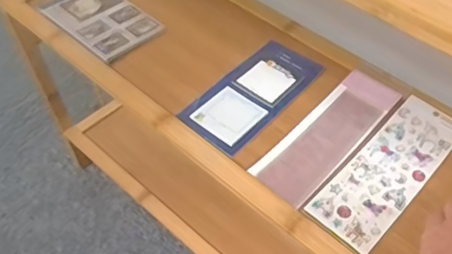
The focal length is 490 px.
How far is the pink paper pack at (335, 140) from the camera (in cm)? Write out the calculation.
Opposite edges: (376, 80), (272, 191)
True span ≈ 16.0 cm
Span in the image = sqrt((376 - 272)^2 + (191 - 80)^2) = 152 px
Depth = focal length * true span / span in the image = 490 * 16.0 / 152 = 51.6 cm
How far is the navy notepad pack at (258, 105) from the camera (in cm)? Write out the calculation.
Opposite edges: (202, 137), (293, 51)
True span ≈ 14.1 cm
Span in the image = sqrt((293 - 202)^2 + (137 - 51)^2) = 125 px
Depth = focal length * true span / span in the image = 490 * 14.1 / 125 = 55.3 cm
